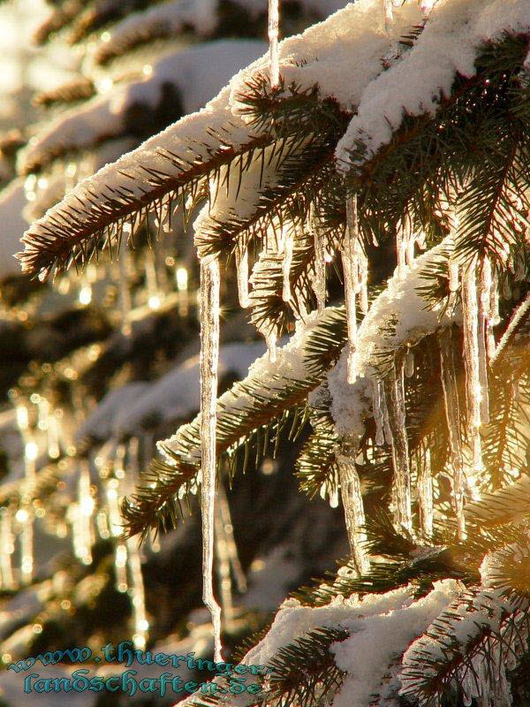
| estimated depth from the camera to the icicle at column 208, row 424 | 72 cm |
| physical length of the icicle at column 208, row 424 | 28 cm |
